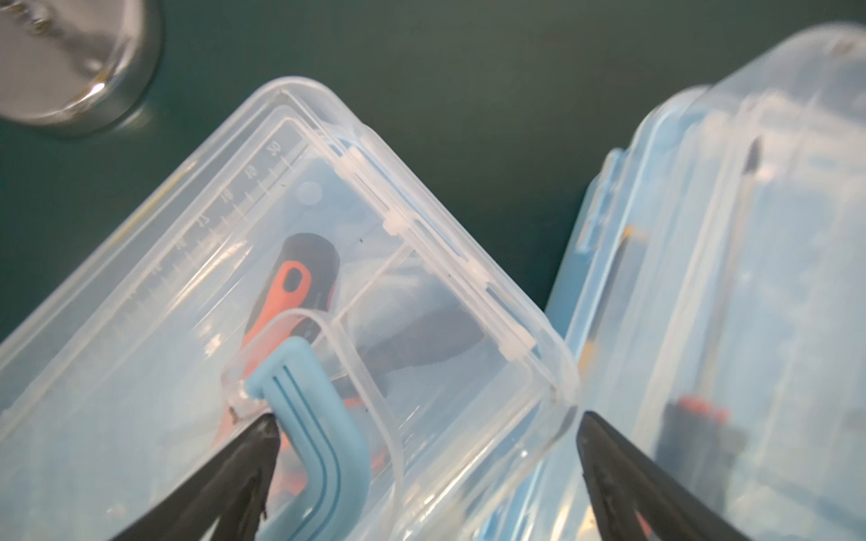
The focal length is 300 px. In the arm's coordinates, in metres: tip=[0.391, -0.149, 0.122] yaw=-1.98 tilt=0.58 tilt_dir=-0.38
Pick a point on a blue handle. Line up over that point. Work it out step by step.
Blue handle: at (290, 387)
Spot straight below the gripper: (433, 363)
Gap right in the picture ~ -0.043 m
Gap up in the picture ~ 0.014 m, ignoring height (the point only appears below the landing spot because of the viewpoint)
Picture right, in the arm's axes = (cos(yaw), sin(yaw)) = (cos(-1.98), sin(-1.98)) = (-0.398, -0.917)
Picture up, in the arm's axes = (-sin(yaw), cos(yaw)) = (0.917, -0.398)
Move = gap right * picture right + gap up * picture up = -0.043 * (-0.398, -0.917) + 0.014 * (0.917, -0.398) = (0.030, 0.034) m
New position = tip + move = (0.391, -0.149) + (0.030, 0.034) = (0.421, -0.115) m
Distance to move = sqrt(0.030**2 + 0.034**2) = 0.045 m
Lined up to begin with (within 0.02 m)? 0.045 >= 0.02, so no
